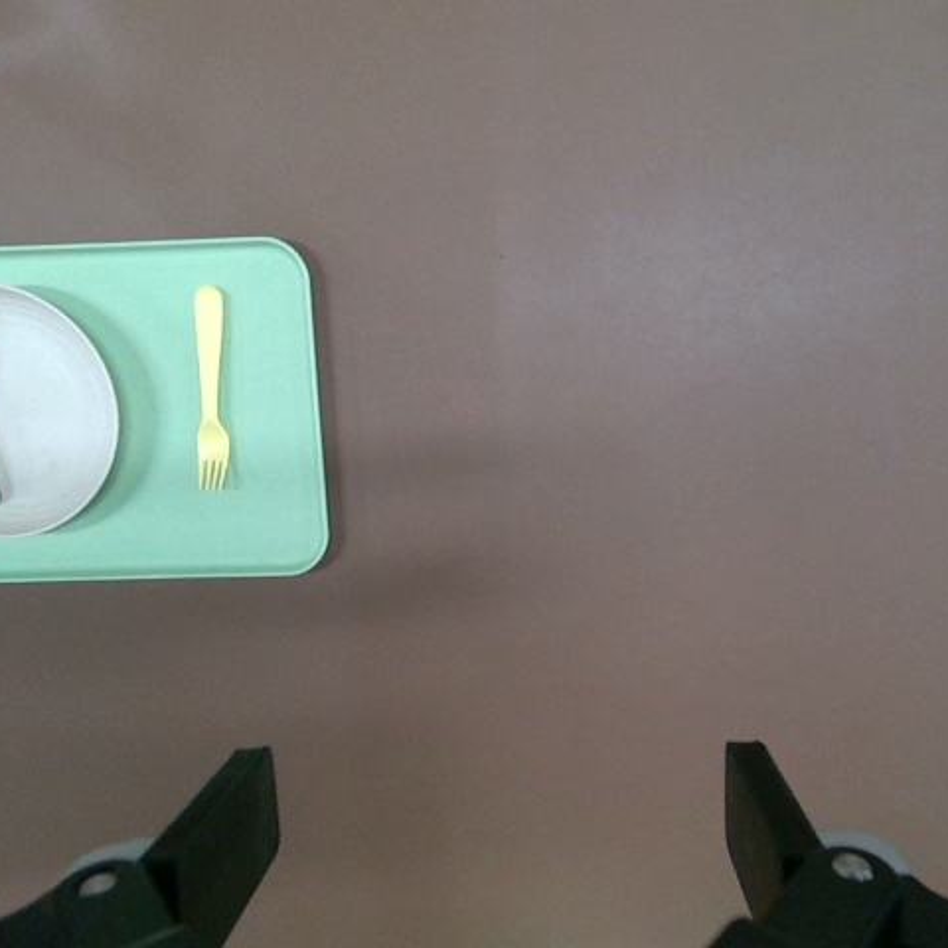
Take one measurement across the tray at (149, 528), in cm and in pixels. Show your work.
Real span ≈ 26.5 cm
Edges: (114, 243), (122, 576)
Span in pixels = √((122 - 114)² + (576 - 243)²) = 333 px
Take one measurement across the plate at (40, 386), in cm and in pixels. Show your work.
Real span ≈ 19.5 cm
Edges: (16, 289), (16, 536)
Span in pixels = 536 - 289 = 247 px
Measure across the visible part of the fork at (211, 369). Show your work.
Real span ≈ 15.9 cm
Edges: (210, 287), (214, 490)
Span in pixels = √((214 - 210)² + (490 - 287)²) = 203 px
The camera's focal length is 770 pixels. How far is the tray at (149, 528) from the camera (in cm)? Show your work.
Distance from the camera = focal length · real span / span in pixels = 770 · 26.5 / 333 = 61.3 cm
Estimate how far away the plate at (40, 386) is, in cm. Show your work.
Distance from the camera = focal length · real span / span in pixels = 770 · 19.5 / 247 = 60.8 cm
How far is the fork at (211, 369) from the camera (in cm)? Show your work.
Distance from the camera = focal length · real span / span in pixels = 770 · 15.9 / 203 = 60.3 cm
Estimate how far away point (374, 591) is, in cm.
62.4
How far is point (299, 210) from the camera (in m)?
0.579
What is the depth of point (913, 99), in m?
0.557
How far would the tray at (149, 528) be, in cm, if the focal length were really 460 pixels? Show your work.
Distance from the camera = focal length · real span / span in pixels = 460 · 26.5 / 333 = 36.6 cm
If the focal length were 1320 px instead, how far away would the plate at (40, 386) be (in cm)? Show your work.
Distance from the camera = focal length · real span / span in pixels = 1320 · 19.5 / 247 = 104.2 cm
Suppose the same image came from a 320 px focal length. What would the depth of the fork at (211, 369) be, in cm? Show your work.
Distance from the camera = focal length · real span / span in pixels = 320 · 15.9 / 203 = 25.1 cm
